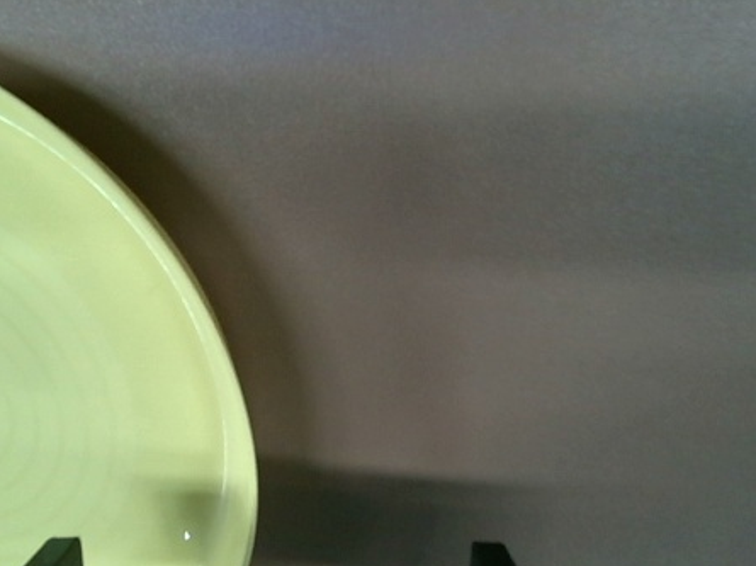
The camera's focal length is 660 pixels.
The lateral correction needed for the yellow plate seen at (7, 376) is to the left.
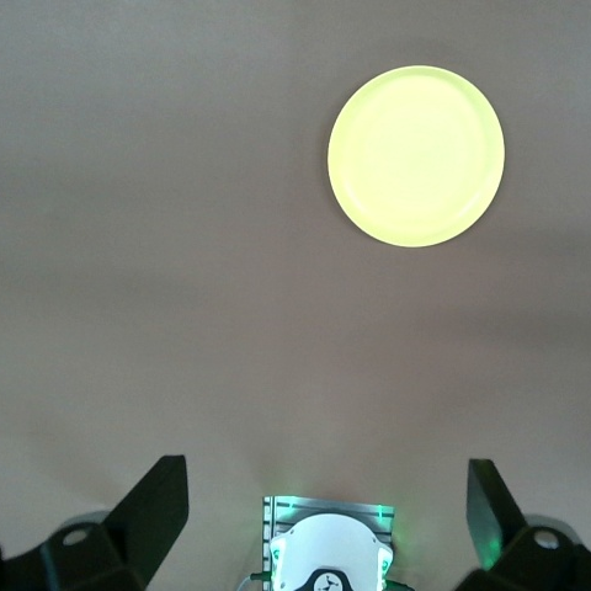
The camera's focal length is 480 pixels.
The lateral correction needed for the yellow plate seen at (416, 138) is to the right.
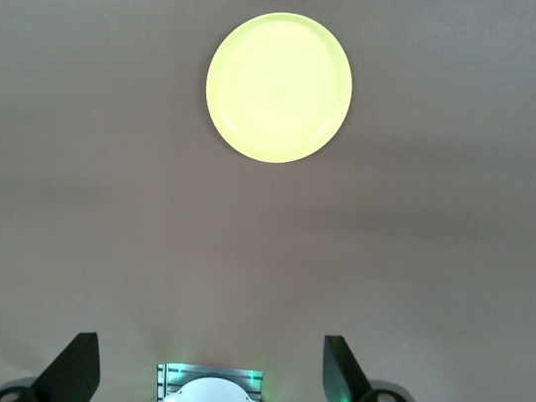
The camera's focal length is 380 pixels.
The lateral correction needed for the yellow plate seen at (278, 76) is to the right.
